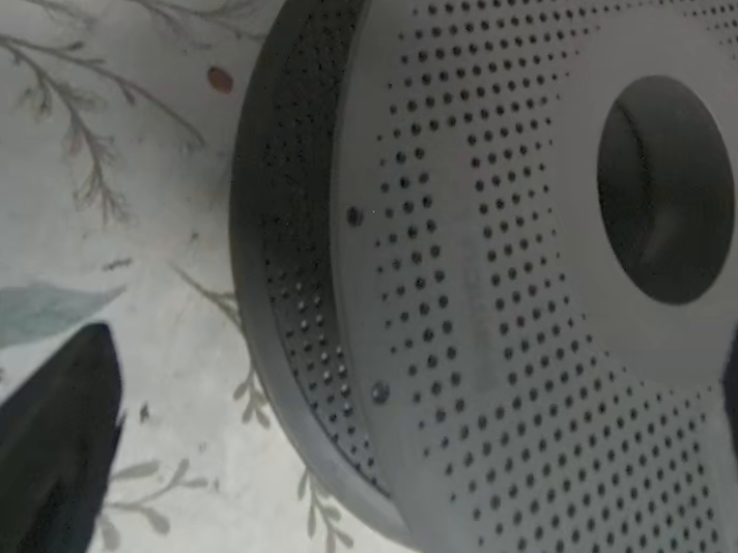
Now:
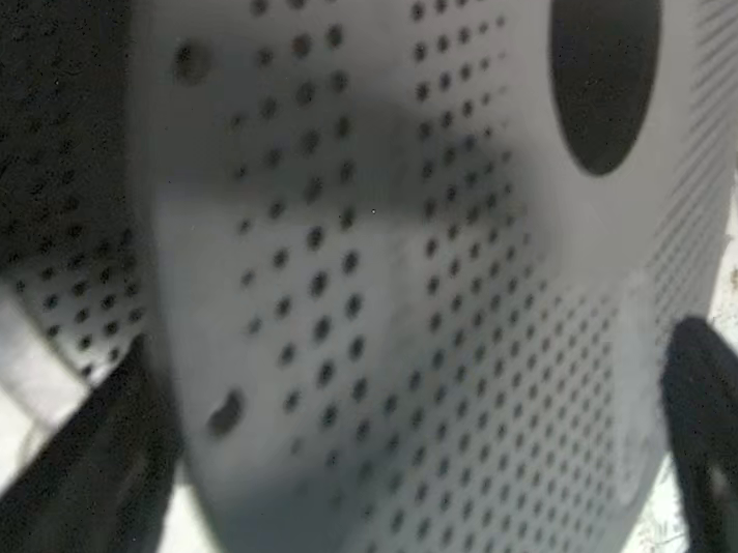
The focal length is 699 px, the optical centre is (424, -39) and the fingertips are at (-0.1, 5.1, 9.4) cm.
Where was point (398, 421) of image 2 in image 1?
[490, 440]
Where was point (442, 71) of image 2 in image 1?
[500, 220]
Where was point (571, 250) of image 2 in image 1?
[642, 354]
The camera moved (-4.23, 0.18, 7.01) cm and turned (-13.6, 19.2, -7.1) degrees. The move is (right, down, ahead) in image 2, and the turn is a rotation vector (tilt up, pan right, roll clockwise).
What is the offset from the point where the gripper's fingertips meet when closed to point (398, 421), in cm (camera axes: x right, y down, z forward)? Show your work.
Same point in image 1: (490, 440)
Lens distortion: small, but non-square pixels can throw off triangulation
Estimated depth ≈ 8.3 cm
Right of the camera ≈ -0.3 cm
Down from the camera ≈ 5.1 cm
Offset = (right, down, depth) - fingertips = (-0.3, 5.1, 8.3) - (-0.1, 5.1, 9.4) = (-0.2, 0.0, -1.1) cm
Between the fingers? yes
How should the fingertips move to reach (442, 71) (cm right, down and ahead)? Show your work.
Same point in image 1: (500, 220)
Lens distortion: small
With the camera's turn undone = (500, 220) rotated by (13.6, -19.2, 7.1) degrees = (243, 39)
Parallax in x = 243 - 442 = -199 px
Pixels from centre = 243 - 424 = -181 px
Depth = (focal length * move right - pixels from centre * move ahead) / parallax = (699 * (-4.23) - (-181) * 7.01) / (-199) = (-2956.77 - (-1268.81)) / (-199) = -1687.96 / (-199) = 8.5 cm
Right of the camera = (x - centre x) * depth / focal length = (442 - 424) * 8.5 / 699 = 0.2 cm
Down from the camera = (y - centre y) * depth / focal length = (71 - (-39)) * 8.5 / 699 = 1.3 cm
Offset = (right, down, depth) - fingertips = (0.2, 1.3, 8.5) - (-0.1, 5.1, 9.4) = (0.3, -3.8, -0.9) cm
Between the fingers? no
